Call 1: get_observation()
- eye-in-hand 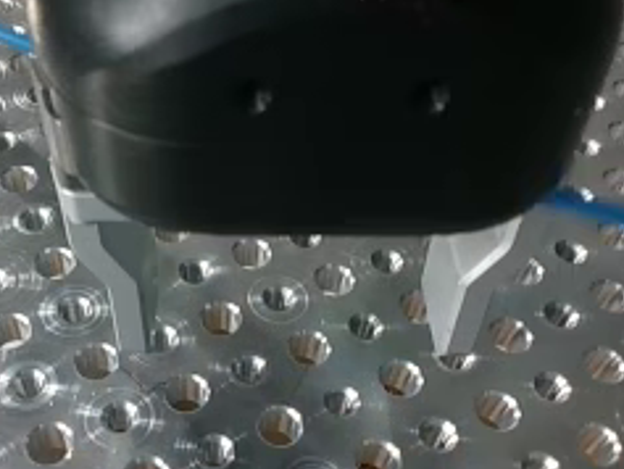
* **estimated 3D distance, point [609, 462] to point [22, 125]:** 15.7 centimeters
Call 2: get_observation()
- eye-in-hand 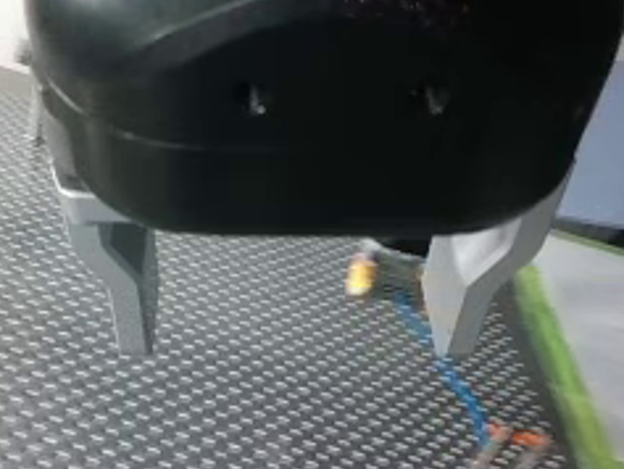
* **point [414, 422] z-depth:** 67.2 centimeters
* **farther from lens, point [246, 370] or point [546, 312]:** Point [546, 312]
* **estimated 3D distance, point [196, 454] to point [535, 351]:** 41.8 centimeters
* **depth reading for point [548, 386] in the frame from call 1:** 17.3 centimeters
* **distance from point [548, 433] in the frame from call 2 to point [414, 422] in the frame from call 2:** 13.6 centimeters
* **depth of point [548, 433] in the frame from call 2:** 72.4 centimeters
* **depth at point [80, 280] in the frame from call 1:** 17.3 centimeters
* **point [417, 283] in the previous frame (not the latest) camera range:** 18.5 centimeters
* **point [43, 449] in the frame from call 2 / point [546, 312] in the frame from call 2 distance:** 59.6 centimeters
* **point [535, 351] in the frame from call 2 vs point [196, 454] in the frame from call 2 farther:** Point [535, 351] in the frame from call 2
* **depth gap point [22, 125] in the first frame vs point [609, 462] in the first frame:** 4.1 centimeters
